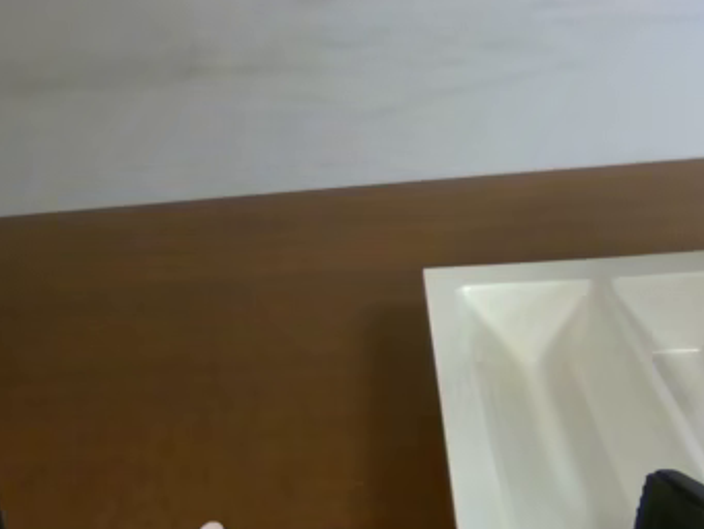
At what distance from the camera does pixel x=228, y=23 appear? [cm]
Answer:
55.5 cm
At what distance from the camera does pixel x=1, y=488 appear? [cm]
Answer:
32.9 cm
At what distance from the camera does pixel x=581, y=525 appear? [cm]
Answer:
28.8 cm
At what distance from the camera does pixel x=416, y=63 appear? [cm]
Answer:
57.2 cm
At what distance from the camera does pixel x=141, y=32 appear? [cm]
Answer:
55.7 cm
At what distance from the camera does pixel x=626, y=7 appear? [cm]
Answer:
55.1 cm
